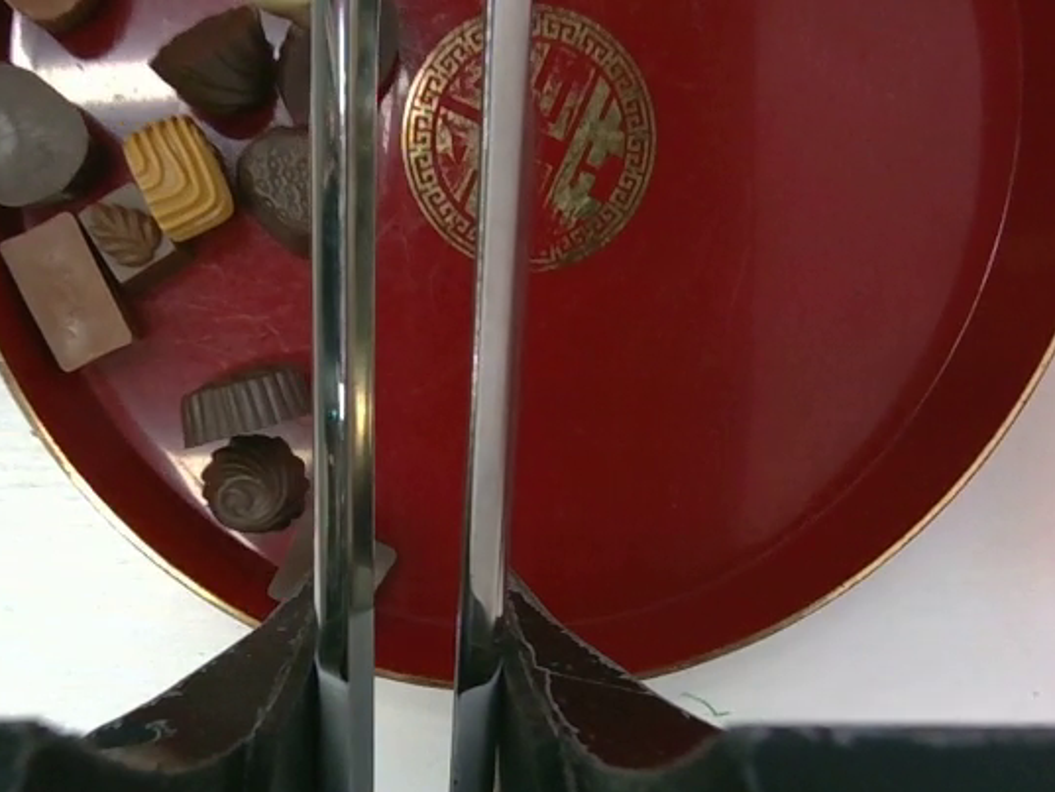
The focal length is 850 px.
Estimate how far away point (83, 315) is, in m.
0.220
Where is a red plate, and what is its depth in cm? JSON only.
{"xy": [830, 166], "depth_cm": 23.8}
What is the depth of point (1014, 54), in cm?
23.1
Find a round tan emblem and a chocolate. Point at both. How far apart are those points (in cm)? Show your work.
Round tan emblem: pixel (592, 103), depth ~ 23.1 cm
Chocolate: pixel (65, 289), depth ~ 21.9 cm
Offset across the image ~ 14.9 cm
Depth offset = 23.1 - 21.9 = 1.2 cm
Distance = sqrt(offset across the image**2 + depth offset**2) = sqrt(14.9**2 + 1.2**2) = 14.9 cm
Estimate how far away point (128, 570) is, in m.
0.252
